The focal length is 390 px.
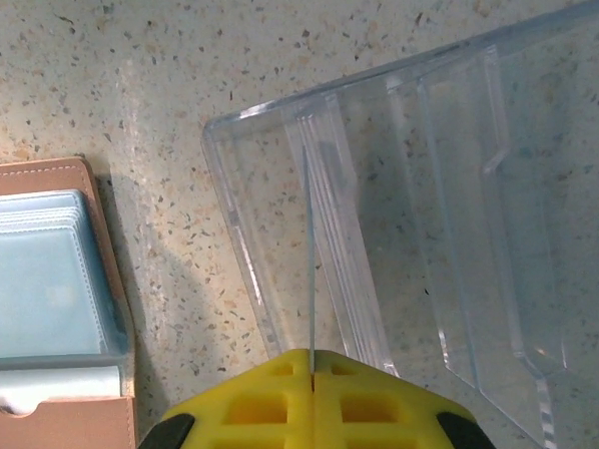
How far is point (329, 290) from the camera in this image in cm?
15.2

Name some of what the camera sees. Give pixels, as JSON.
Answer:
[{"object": "thin card", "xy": [312, 252]}]

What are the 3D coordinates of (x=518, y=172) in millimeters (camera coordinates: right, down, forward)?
(76, -18, 134)

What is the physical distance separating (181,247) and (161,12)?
0.09 metres

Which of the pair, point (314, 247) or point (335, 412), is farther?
point (314, 247)

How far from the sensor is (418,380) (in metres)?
0.16

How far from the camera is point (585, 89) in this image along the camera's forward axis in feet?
0.41

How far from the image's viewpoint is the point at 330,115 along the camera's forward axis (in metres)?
0.14

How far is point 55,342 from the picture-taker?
0.515 feet

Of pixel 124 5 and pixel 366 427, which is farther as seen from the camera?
pixel 124 5

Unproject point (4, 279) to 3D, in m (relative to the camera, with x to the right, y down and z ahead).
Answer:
(-0.115, 0.021, 0.154)

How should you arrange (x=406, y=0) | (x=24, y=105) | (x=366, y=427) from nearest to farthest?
(x=366, y=427) → (x=406, y=0) → (x=24, y=105)

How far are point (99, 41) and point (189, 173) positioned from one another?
0.06m

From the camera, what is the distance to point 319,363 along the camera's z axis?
0.08 meters

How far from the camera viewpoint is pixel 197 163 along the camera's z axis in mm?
148

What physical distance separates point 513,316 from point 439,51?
0.328 ft

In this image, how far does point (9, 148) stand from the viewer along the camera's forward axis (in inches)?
6.16

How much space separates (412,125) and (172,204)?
0.309ft
